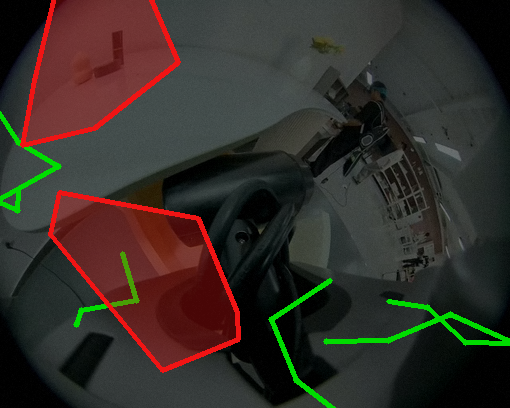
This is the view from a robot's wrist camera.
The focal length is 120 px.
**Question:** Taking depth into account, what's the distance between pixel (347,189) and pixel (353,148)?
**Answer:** 51 inches

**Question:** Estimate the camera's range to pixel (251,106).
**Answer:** 4 inches

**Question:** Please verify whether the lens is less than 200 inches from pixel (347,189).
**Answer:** Yep

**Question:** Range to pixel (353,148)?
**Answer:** 48 inches

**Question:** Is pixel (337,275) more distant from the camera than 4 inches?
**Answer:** Nope

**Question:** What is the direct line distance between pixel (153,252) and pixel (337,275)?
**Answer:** 8 inches

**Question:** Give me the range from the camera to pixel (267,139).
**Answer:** 28 inches

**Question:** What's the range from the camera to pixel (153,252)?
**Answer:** 5 inches

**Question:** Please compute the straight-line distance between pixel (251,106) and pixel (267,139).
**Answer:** 28 inches

